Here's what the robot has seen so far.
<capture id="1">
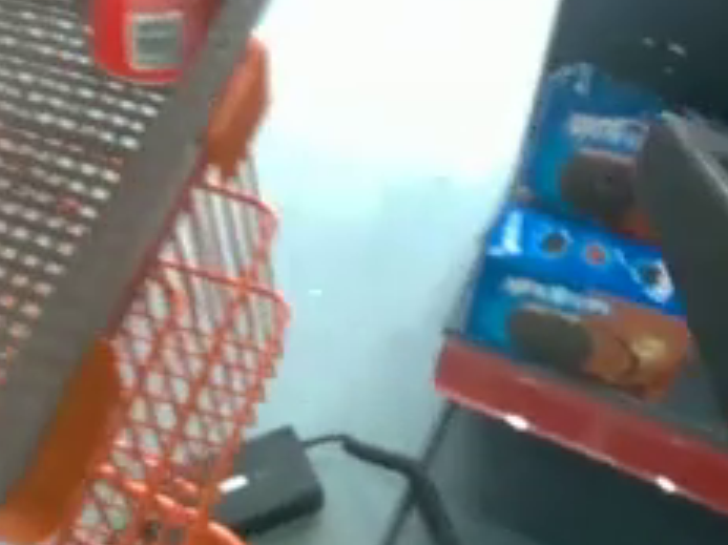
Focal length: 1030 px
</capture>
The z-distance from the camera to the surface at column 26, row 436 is 30.7 cm.
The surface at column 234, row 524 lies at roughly 107.5 cm from the camera.
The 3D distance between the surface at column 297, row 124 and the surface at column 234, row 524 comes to 57.5 cm.
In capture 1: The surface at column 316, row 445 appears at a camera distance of 115.2 cm.
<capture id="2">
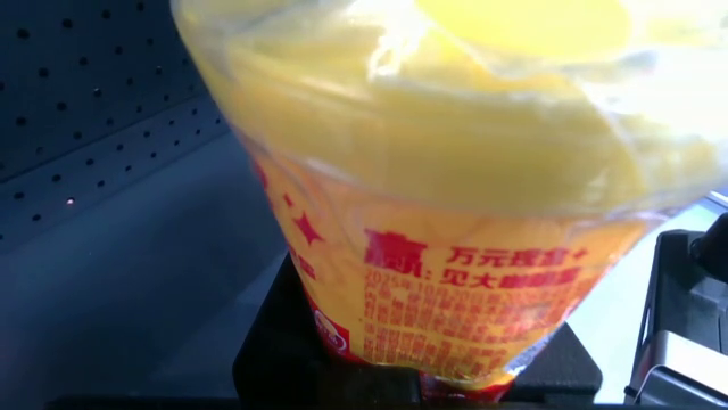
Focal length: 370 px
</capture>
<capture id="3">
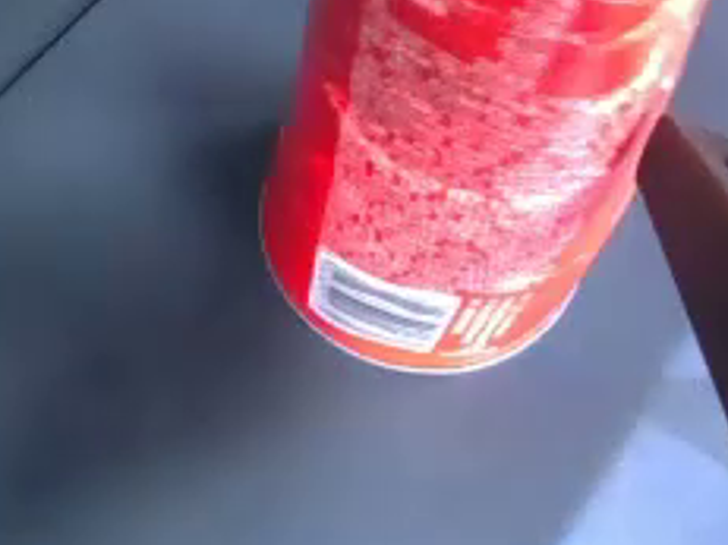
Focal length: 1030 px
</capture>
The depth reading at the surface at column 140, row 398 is 21.0 cm.
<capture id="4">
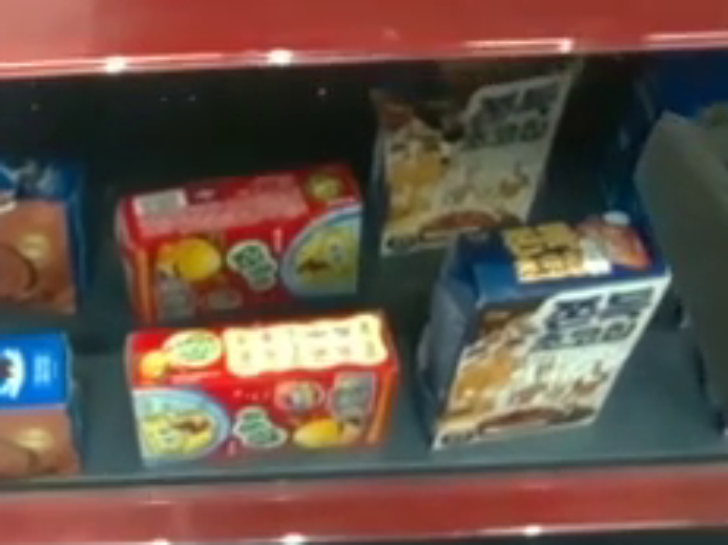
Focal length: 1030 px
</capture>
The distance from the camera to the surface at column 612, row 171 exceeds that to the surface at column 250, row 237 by 10.3 cm.
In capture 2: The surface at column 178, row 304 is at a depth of 26.9 cm.
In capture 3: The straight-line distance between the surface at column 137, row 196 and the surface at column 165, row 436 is 5.5 cm.
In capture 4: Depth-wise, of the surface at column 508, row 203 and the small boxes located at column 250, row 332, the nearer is the small boxes located at column 250, row 332.
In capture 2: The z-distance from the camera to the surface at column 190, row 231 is 31.4 cm.
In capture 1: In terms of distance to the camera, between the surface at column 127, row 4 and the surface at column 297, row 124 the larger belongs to the surface at column 297, row 124.
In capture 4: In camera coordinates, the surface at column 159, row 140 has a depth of 66.3 cm.
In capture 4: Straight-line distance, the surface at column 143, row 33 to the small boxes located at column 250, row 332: 30.7 cm.
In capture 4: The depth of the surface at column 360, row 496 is 63.6 cm.
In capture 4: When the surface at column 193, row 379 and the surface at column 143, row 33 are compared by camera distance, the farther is the surface at column 193, row 379.
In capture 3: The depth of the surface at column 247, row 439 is 21.0 cm.
